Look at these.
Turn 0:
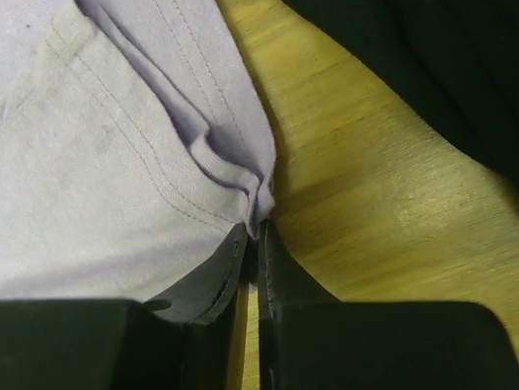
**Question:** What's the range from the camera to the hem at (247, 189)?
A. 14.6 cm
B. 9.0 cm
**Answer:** A.

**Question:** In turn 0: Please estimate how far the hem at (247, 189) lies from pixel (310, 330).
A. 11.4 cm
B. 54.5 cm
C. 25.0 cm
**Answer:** A.

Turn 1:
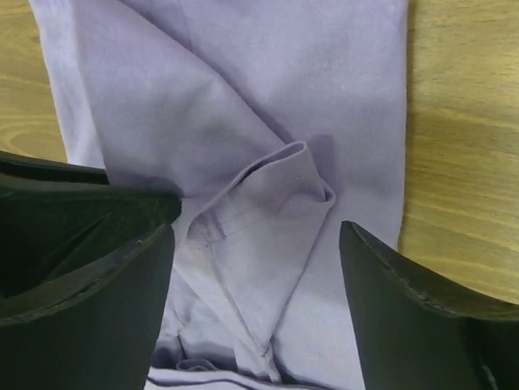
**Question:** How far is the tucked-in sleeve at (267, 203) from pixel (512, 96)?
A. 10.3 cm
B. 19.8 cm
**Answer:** A.

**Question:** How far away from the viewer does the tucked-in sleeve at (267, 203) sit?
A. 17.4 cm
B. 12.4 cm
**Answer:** A.

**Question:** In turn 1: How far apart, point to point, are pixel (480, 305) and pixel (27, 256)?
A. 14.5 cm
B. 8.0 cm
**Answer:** A.

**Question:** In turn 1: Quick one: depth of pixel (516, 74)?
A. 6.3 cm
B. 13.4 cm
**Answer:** B.

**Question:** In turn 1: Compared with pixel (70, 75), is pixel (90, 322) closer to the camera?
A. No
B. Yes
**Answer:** B.

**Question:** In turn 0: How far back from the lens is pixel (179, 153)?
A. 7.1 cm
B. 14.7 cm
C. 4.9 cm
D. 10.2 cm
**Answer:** B.

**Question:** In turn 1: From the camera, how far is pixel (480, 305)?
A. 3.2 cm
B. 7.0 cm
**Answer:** B.

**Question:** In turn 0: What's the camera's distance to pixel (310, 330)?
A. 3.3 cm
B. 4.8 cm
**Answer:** A.

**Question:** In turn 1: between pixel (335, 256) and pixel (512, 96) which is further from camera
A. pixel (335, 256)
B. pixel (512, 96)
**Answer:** A.

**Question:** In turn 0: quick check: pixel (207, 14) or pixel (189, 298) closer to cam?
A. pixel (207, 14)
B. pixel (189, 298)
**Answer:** B.

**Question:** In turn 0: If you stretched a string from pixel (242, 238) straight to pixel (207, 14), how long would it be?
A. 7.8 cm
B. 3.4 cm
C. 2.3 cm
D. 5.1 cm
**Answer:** A.

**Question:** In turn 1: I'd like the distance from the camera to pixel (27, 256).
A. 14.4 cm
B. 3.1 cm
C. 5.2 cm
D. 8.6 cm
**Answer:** A.

